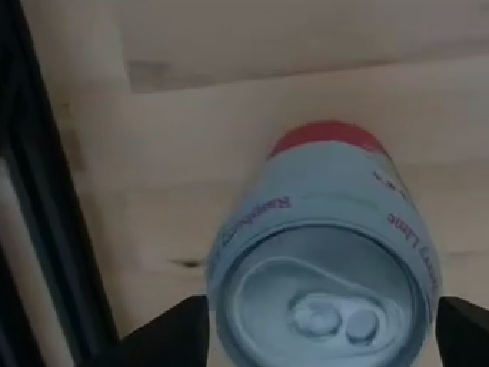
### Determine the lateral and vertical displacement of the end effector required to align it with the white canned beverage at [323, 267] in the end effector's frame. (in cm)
0 centimeters left, 1 centimeter up

